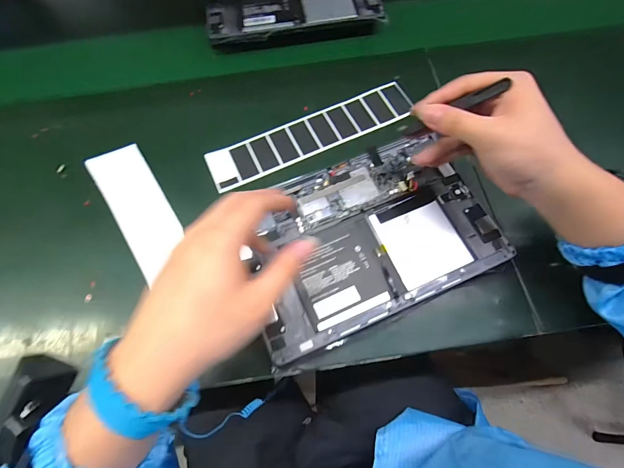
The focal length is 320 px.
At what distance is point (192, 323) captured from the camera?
7.22 inches

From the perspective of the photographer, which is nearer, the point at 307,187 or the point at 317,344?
the point at 317,344

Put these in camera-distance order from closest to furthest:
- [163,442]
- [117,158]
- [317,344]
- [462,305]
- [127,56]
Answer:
1. [163,442]
2. [317,344]
3. [462,305]
4. [117,158]
5. [127,56]

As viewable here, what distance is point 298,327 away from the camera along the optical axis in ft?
0.970

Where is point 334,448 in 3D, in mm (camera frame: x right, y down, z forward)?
(29, 273, 405)

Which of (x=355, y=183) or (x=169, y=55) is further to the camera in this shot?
(x=169, y=55)

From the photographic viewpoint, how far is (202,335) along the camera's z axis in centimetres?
18.4

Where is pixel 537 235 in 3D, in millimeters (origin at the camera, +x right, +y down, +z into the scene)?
(237, 2, 335)

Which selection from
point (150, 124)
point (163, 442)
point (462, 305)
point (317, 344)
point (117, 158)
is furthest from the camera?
point (150, 124)

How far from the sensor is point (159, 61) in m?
0.534

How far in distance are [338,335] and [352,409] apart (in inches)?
8.17

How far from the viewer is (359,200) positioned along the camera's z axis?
339 millimetres

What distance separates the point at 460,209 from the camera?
333mm

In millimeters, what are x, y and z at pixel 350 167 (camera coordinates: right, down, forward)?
(42, -74, 352)

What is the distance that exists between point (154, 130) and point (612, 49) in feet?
3.077

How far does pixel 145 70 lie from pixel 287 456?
2.038ft

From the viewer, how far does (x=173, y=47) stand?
1.742 feet

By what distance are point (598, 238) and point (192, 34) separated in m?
0.613

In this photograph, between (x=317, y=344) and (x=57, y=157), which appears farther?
(x=57, y=157)

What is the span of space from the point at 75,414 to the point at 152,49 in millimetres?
546

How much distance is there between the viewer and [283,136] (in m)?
0.403

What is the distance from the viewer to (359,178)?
1.141 feet

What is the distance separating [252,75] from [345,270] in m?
0.326
